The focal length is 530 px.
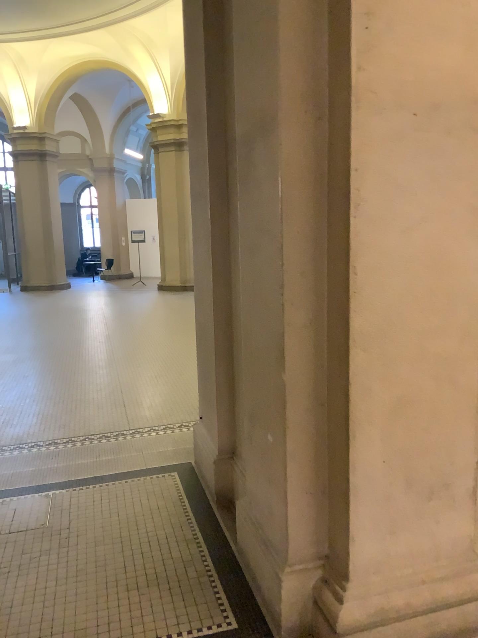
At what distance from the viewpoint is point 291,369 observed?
1.96m

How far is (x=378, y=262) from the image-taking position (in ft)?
5.86

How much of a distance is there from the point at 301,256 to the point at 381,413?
0.62 metres

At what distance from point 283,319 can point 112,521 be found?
169 cm

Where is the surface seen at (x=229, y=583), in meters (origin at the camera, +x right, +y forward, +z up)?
(-0.04, 2.34, -1.20)

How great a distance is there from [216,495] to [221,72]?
2333 mm

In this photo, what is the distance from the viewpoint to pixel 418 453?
6.36 ft

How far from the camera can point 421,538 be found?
1.99m

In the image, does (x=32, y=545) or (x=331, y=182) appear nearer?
(x=331, y=182)

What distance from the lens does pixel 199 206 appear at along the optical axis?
299 cm

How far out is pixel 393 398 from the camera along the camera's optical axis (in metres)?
1.88

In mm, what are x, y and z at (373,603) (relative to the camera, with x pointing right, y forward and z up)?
(487, 1900, -1044)

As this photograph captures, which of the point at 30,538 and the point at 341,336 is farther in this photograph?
the point at 30,538

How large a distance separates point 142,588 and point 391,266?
5.69ft

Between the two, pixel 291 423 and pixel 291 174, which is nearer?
pixel 291 174

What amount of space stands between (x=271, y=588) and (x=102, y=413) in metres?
2.72

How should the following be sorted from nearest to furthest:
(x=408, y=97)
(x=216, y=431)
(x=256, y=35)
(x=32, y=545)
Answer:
(x=408, y=97) → (x=256, y=35) → (x=32, y=545) → (x=216, y=431)

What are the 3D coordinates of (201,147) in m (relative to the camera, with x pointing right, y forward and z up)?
(-0.20, 2.94, 0.92)

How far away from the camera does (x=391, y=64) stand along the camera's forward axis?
66.9 inches

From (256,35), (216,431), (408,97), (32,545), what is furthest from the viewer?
(216,431)

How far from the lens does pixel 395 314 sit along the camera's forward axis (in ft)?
6.01

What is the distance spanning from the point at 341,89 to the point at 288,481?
1421mm

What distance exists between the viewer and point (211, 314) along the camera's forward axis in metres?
2.96
